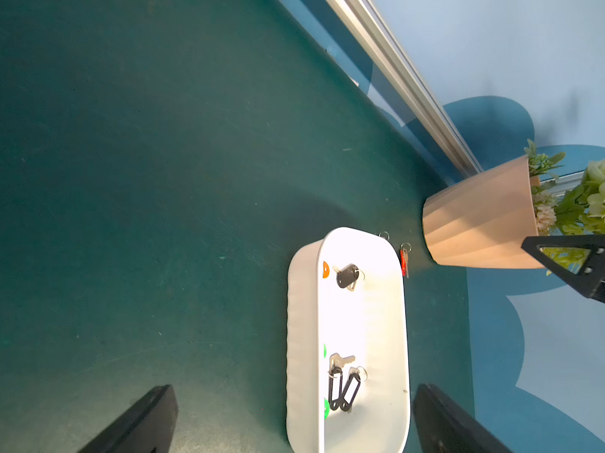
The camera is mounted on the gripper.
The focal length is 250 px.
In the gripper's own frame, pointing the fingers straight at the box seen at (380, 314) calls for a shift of 12 cm right and 15 cm down.
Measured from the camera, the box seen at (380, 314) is 34 cm away.
